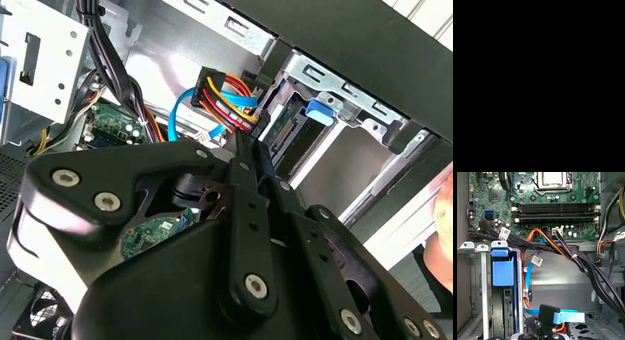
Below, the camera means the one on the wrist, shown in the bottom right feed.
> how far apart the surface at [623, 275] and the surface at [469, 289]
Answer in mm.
roughly 294 millimetres
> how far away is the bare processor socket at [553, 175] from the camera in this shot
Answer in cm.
roughly 32.3 centimetres
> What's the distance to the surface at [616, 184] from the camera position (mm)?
roughly 313 millimetres
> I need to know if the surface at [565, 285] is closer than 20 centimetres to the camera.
no
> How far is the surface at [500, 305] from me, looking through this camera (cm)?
roughly 18.5 centimetres
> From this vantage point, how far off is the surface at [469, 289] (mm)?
roughly 312 millimetres
